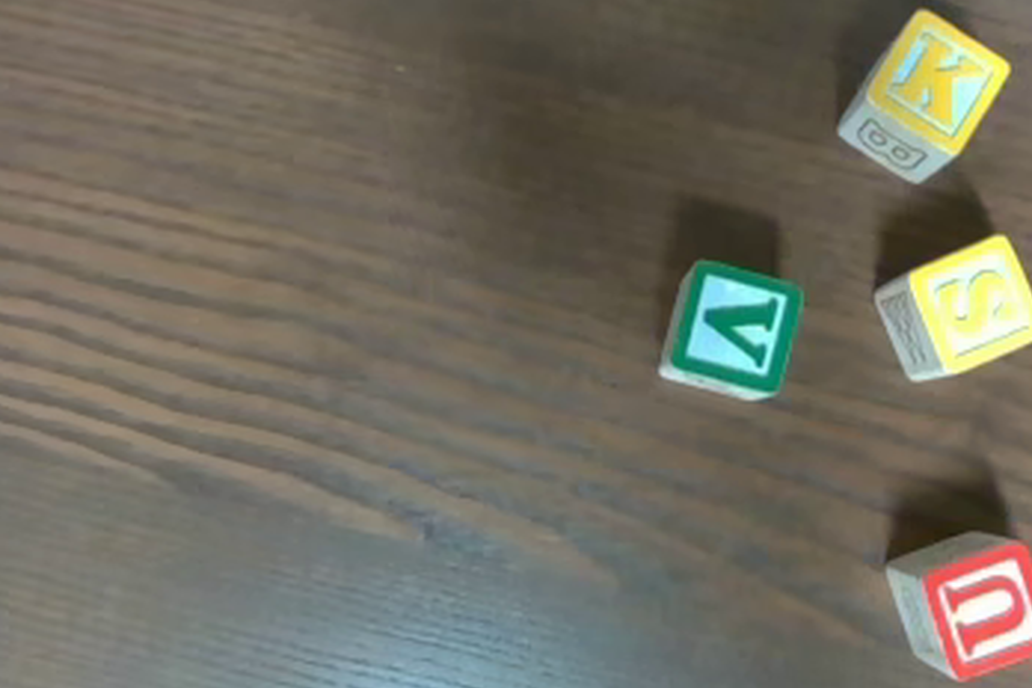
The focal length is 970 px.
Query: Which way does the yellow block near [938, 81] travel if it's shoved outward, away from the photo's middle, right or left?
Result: right
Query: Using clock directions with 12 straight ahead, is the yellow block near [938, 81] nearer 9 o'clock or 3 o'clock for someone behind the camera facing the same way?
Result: 3 o'clock
